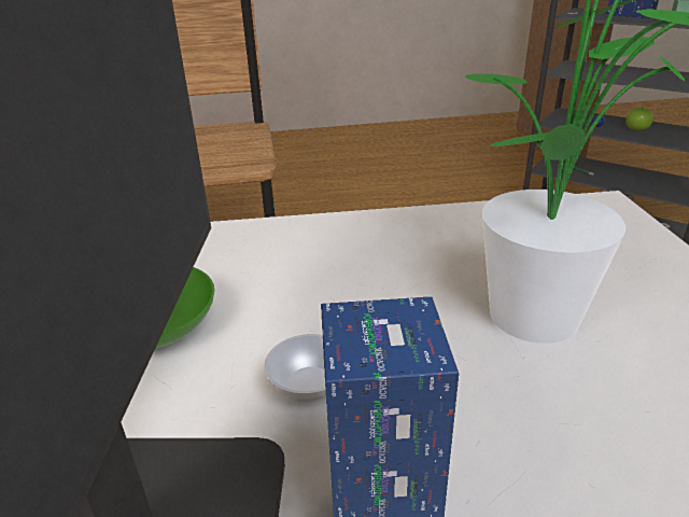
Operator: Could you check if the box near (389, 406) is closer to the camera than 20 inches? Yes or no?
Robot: yes
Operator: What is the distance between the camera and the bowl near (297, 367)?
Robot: 22.3 inches
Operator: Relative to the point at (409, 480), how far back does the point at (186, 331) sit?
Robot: 9.9 inches
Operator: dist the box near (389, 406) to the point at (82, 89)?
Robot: 9.2 inches
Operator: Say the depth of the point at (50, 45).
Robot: 10.5 inches
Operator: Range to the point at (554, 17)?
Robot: 69.5 inches
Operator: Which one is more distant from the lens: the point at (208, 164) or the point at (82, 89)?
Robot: the point at (208, 164)
